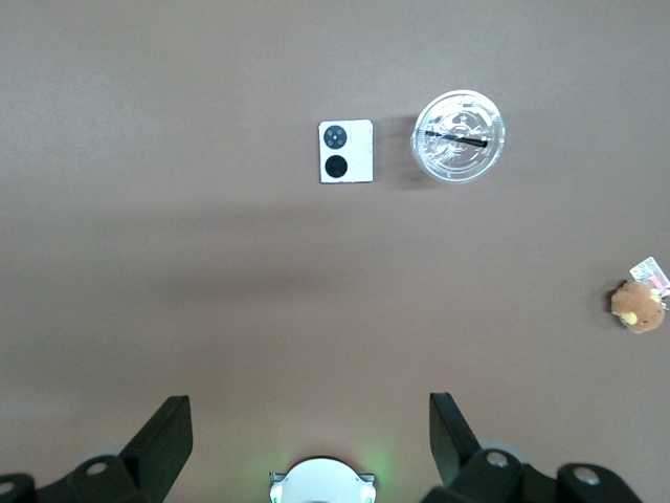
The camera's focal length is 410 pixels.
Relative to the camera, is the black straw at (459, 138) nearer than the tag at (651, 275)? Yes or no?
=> Yes.
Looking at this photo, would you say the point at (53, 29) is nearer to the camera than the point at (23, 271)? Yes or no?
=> Yes.
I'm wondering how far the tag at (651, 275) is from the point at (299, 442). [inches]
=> 24.7 inches.
